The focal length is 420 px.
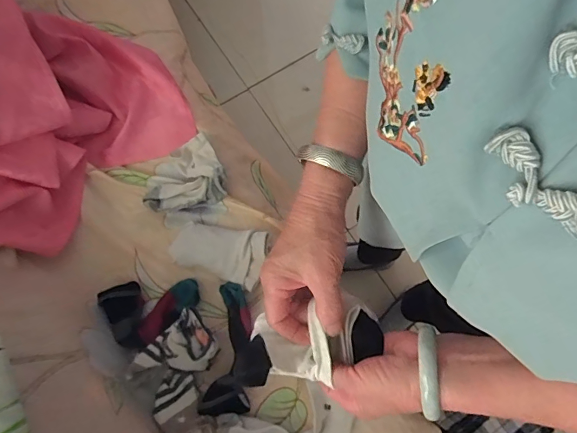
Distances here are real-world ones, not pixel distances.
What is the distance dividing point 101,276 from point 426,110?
0.619 m

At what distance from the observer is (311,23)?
1.590 meters

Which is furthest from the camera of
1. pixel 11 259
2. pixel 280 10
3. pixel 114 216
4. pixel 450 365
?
pixel 280 10

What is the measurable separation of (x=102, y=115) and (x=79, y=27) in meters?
0.165

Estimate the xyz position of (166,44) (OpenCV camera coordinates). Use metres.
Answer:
(-0.246, -0.347, 0.841)

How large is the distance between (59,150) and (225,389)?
45.8cm

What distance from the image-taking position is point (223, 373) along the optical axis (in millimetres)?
654

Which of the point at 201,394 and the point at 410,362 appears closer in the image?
the point at 410,362

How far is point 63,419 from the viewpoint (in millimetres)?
486

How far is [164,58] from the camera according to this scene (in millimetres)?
829

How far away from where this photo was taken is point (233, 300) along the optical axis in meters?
0.671

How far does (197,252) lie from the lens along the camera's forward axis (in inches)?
26.76

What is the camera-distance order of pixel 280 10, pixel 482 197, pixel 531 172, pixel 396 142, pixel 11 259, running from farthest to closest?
pixel 280 10 → pixel 11 259 → pixel 396 142 → pixel 482 197 → pixel 531 172

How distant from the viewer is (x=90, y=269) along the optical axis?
0.680 meters

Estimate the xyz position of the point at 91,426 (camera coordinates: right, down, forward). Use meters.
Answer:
(-0.240, 0.256, 0.508)

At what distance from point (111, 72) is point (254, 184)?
33.2 cm

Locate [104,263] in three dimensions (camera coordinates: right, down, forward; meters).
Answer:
(-0.304, 0.077, 0.689)

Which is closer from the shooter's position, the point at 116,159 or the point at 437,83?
the point at 437,83

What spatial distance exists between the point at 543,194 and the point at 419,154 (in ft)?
0.237

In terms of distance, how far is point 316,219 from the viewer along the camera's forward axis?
34.6cm

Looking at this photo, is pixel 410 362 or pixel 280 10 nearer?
pixel 410 362

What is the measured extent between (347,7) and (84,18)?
71.2 centimetres

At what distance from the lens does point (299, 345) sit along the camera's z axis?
378 millimetres
